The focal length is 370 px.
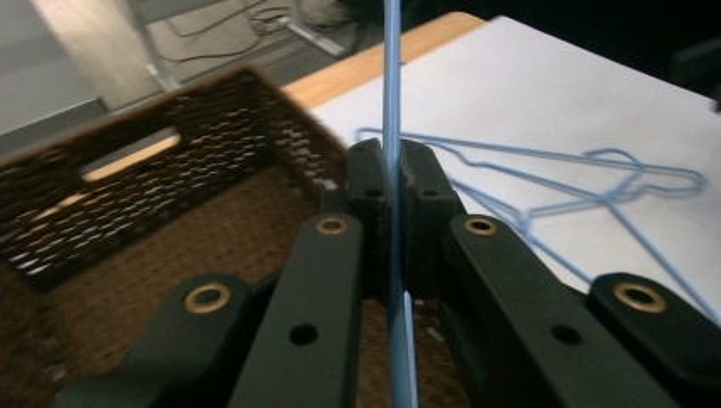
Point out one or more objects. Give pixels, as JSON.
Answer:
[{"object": "wire", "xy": [391, 70]}]

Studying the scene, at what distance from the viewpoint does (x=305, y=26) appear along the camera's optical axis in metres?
2.066

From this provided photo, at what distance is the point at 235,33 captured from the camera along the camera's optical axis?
2.057m

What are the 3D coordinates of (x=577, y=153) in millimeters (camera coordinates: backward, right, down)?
(-447, 264, -61)

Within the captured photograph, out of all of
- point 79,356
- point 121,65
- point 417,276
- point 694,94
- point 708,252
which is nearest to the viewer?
point 417,276

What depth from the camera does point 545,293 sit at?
0.199 ft

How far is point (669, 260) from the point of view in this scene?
0.351 meters

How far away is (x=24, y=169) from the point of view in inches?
10.75

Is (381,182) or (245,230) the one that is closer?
(381,182)

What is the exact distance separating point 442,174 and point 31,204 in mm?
344

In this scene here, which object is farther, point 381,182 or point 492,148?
point 492,148

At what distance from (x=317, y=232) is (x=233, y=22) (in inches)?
95.56

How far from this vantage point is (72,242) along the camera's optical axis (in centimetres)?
33.0

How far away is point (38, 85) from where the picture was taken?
133.2 cm

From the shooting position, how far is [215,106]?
0.352m

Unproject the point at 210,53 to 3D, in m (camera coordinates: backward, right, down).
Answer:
(-1.908, -0.782, -0.784)

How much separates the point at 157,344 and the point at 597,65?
69.5 cm

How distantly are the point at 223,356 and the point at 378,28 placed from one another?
2256mm
